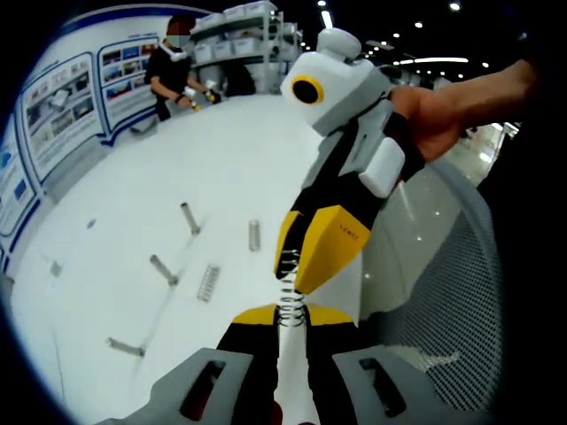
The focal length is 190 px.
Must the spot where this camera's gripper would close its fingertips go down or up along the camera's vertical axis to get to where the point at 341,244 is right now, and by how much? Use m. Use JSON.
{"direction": "up", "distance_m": 0.044}

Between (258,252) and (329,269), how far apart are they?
6.93 inches

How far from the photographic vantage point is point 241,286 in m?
0.219

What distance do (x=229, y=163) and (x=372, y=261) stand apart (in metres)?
0.387

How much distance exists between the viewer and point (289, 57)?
7.372 feet

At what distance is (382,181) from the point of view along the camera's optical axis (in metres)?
0.088

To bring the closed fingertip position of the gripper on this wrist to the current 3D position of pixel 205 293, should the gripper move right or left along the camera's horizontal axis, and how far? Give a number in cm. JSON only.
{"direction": "left", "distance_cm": 10.5}

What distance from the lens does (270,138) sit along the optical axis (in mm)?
565

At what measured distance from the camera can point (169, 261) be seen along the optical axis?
0.776ft

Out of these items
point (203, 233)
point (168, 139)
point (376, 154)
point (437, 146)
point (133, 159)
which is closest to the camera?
point (376, 154)

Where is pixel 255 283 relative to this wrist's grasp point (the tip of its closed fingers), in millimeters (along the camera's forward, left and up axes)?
(106, 42, -25)

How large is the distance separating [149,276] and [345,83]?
0.322m

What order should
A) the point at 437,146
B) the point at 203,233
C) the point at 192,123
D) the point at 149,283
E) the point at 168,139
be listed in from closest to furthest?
1. the point at 437,146
2. the point at 149,283
3. the point at 203,233
4. the point at 168,139
5. the point at 192,123

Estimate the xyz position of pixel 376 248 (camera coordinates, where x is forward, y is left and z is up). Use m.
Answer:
(0.266, -0.140, -0.049)

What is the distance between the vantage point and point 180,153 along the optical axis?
20.13 inches

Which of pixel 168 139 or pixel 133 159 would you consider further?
pixel 168 139

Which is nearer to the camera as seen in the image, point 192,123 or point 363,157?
point 363,157

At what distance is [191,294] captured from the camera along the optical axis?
0.672 ft

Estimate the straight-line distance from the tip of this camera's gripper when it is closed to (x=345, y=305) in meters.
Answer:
0.118

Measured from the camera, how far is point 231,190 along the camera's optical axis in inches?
14.11

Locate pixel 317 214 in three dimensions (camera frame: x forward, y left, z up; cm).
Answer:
(10.1, -1.7, 0.1)

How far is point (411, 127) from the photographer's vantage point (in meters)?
0.124

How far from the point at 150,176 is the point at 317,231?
52.6cm

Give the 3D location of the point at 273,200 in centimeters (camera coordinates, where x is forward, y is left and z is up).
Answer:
(33.8, 2.4, 3.0)

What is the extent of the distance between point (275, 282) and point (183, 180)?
0.333 metres

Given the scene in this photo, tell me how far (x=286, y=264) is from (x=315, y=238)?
35 millimetres

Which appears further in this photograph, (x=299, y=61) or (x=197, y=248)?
(x=197, y=248)
